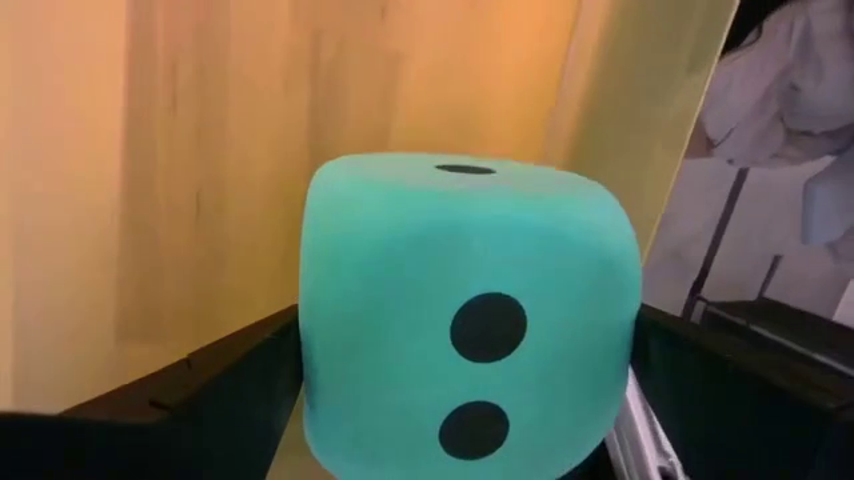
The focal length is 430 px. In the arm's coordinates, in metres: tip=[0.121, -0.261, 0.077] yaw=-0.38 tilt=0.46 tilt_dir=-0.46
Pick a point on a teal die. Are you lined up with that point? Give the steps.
Teal die: pixel (461, 314)
Spot straight below the gripper: (470, 319)
Offset right in the image: about -0.012 m
Offset up in the image: about 0.013 m
Image right, in the arm's axes = (cos(yaw), sin(yaw)) = (cos(-0.38), sin(-0.38)) = (0.929, -0.371)
Image up, in the arm's axes = (-sin(yaw), cos(yaw)) = (0.371, 0.929)
Move = offset right * image right + offset up * image up = -0.012 * (0.929, -0.371) + 0.013 * (0.371, 0.929) = (-0.006, 0.017) m
Goal = tip + move = (0.121, -0.261) + (-0.006, 0.017) = (0.115, -0.244) m
Length of the move = sqrt((-0.006)^2 + 0.017^2) = 0.018 m
Lined up (within 0.02 m)? 0.018 < 0.02, so yes
